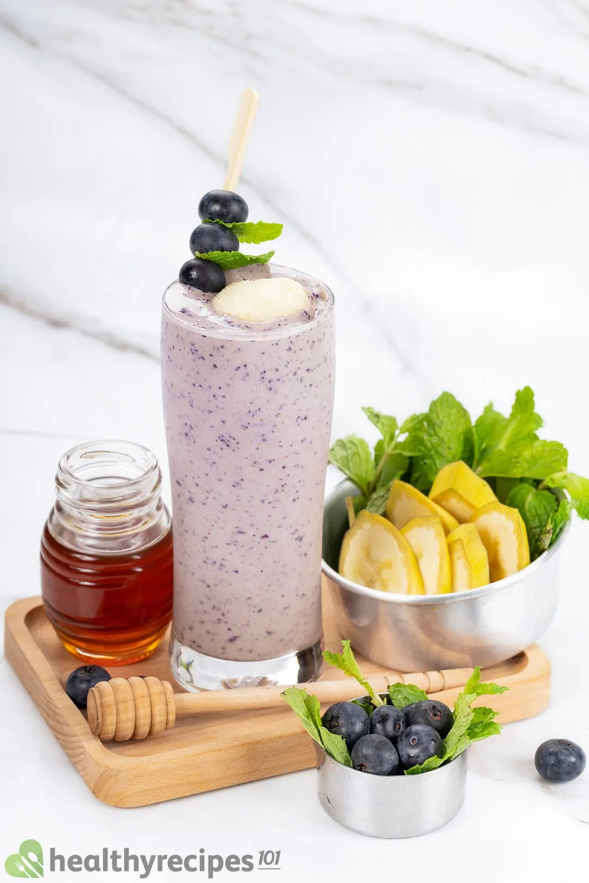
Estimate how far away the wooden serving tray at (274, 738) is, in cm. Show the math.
Endpoints: (3, 649), (548, 707)
True span ~ 19.5 cm
Span in pixels = sqrt((548 - 3)**2 + (707 - 649)**2) = 548 px
Focal length ~ 1910 px
Distance from the camera = focal length * true span / span in pixels = 1910 * 19.5 / 548 = 68.0 cm
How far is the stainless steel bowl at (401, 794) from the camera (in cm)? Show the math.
Endpoints: (317, 791), (464, 795)
True span ~ 5.0 cm
Span in pixels = sqrt((464 - 317)**2 + (795 - 791)**2) = 147 px
Distance from the camera = focal length * true span / span in pixels = 1910 * 5.0 / 147 = 65.0 cm
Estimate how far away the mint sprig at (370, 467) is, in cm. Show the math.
Endpoints: (370, 407), (370, 510)
True span ~ 4.2 cm
Span in pixels = 510 - 407 = 103 px
Distance from the camera = focal length * true span / span in pixels = 1910 * 4.2 / 103 = 77.9 cm
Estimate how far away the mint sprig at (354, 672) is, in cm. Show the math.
Endpoints: (342, 640), (380, 706)
True span ~ 2.6 cm
Span in pixels = sqrt((380 - 342)**2 + (706 - 640)**2) = 76 px
Distance from the camera = focal length * true span / span in pixels = 1910 * 2.6 / 76 = 65.3 cm
